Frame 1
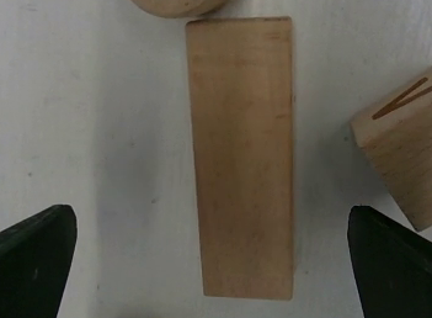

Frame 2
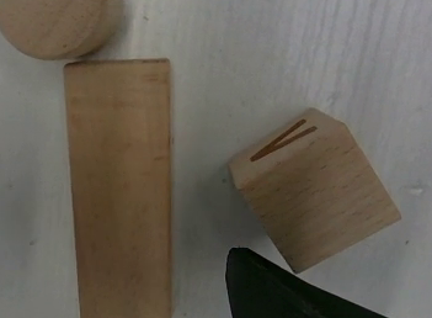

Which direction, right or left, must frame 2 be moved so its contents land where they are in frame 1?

Right

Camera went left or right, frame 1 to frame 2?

Right

